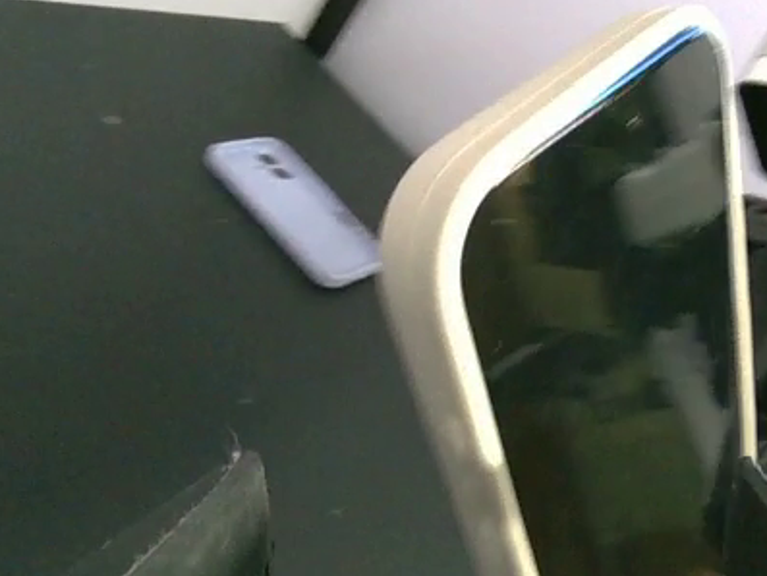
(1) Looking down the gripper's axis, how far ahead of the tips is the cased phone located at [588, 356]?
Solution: 25 mm
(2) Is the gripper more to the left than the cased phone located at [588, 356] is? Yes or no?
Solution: Yes
